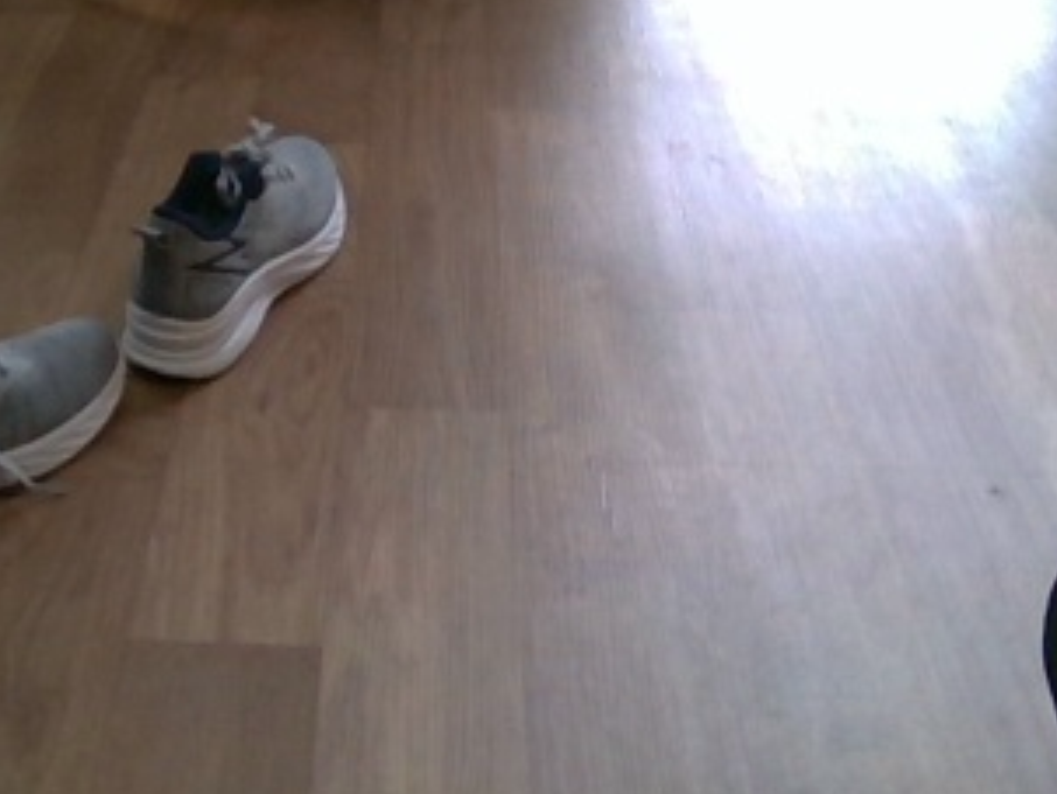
**Question:** please estimate depth for the sneaker at <243, 229>
**Answer:** Around 915 millimetres.

**Question:** For a two-finger grasp, how wide is the sneaker at <243, 229>?
**Answer:** Around 98 millimetres.

**Question:** What is the maximum extent of the sneaker at <243, 229>?
**Answer:** Around 197 millimetres.

